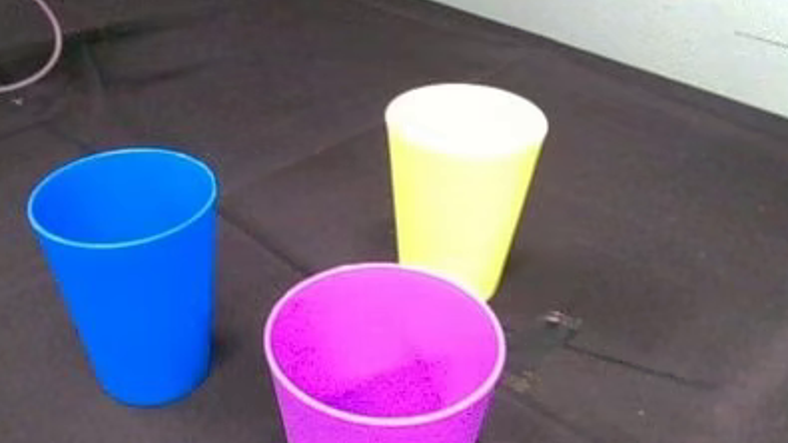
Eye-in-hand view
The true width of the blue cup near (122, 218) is 5 cm.
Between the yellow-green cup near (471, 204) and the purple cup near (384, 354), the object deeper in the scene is the yellow-green cup.
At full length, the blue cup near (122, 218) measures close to 9 cm.
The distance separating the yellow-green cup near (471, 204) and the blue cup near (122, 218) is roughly 14 cm.
